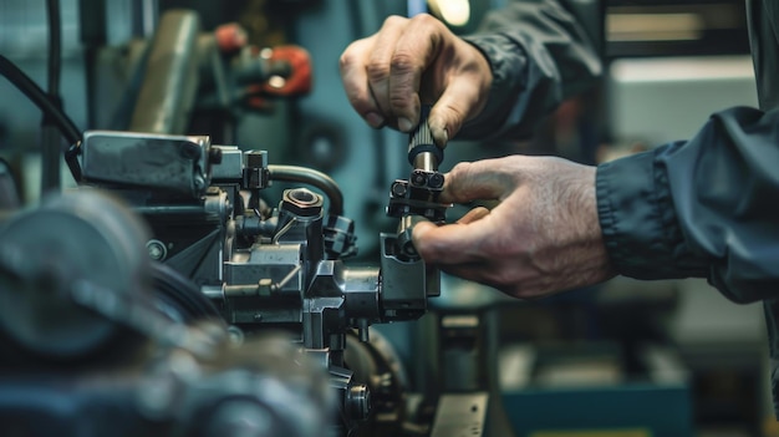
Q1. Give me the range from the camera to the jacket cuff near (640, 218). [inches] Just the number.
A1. 43.5

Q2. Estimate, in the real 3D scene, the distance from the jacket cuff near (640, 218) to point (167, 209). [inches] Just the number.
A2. 12.7

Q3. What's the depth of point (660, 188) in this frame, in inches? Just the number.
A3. 43.6

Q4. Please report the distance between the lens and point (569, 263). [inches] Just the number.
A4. 44.2

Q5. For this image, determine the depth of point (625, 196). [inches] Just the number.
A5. 43.6

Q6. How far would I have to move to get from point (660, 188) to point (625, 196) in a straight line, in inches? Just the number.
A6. 1.0

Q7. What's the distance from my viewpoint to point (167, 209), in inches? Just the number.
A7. 43.6

